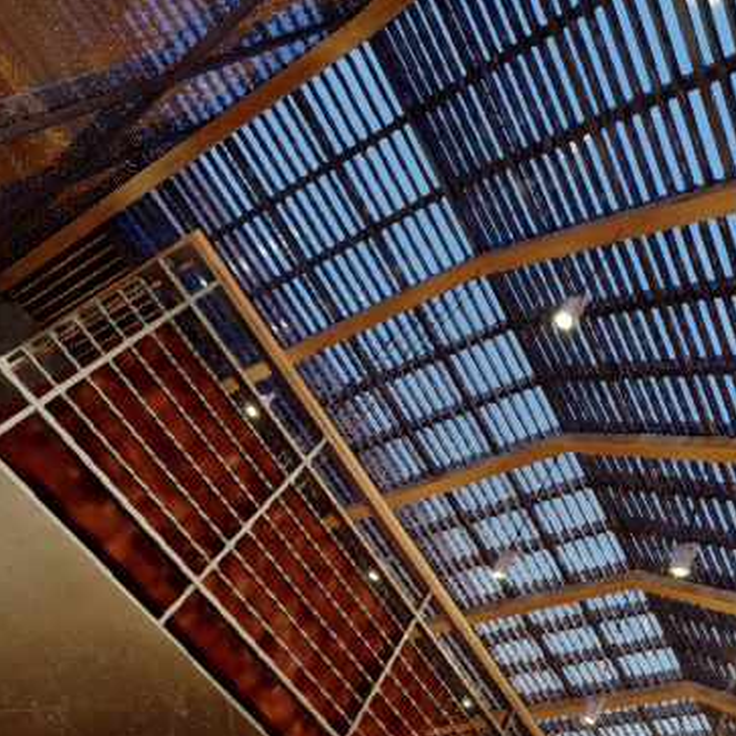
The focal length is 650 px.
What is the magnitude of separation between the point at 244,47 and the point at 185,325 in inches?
175

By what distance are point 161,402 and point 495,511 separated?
777 centimetres

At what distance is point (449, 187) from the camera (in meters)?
7.70

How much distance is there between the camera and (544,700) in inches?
444

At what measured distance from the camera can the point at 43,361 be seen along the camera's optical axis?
10.1 metres

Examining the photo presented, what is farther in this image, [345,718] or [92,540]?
[345,718]

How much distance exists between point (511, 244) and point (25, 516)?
20.6ft

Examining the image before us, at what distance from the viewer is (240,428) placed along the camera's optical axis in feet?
9.09

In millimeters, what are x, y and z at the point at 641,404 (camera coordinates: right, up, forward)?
(3226, -447, 7309)

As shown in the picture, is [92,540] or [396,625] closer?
[92,540]

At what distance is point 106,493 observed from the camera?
7.41 feet

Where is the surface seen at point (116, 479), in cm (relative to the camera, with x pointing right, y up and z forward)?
(-87, -41, 236)

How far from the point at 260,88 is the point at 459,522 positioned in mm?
6421

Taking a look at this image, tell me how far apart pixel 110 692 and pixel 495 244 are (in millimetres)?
6518

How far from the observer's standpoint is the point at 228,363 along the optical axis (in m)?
2.71

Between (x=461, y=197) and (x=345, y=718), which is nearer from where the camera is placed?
(x=345, y=718)

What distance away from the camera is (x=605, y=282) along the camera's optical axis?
6.77 m

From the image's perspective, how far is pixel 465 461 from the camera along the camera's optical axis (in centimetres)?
927

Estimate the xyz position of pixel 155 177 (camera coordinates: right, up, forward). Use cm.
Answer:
(-249, 221, 850)

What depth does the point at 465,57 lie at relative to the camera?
6540 mm

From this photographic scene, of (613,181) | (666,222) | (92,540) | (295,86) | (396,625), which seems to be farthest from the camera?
(295,86)

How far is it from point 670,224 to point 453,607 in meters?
4.10

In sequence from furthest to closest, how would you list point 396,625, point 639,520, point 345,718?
point 639,520
point 396,625
point 345,718
